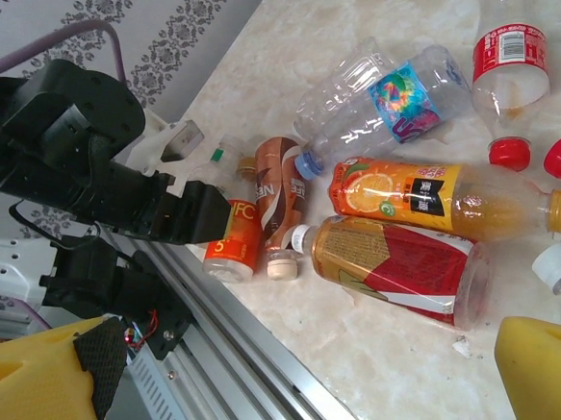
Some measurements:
**Question:** Do you agree or disagree: the gripper isn't to the left of the orange juice bottle at 433,194 in the wrist camera image. Format: JSON
**Answer:** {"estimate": "disagree"}

**Question:** Would the red-and-gold bottle at 395,266 be in the half of this photo touching the neighbouring image if the neighbour went on the right? Format: JSON
**Answer:** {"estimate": "yes"}

